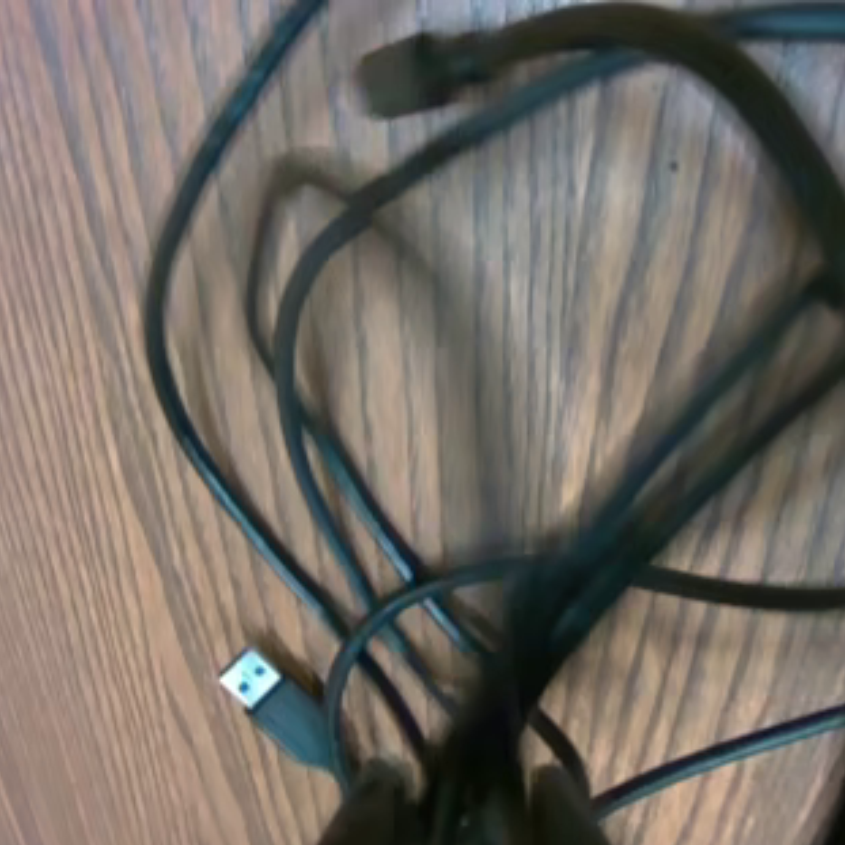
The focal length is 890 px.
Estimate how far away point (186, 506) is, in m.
0.232
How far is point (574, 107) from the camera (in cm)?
15.2
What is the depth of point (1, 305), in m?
0.223
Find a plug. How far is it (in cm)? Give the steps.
Location: (281, 705)
Edges: (237, 658), (329, 751)
Apparent size = sqrt((329 - 237)^2 + (751 - 658)^2) = 131 px
Actual size: about 3.7 cm
Depth = focal length * actual size / apparent size = 890 * 3.7 / 131 = 25.1 cm
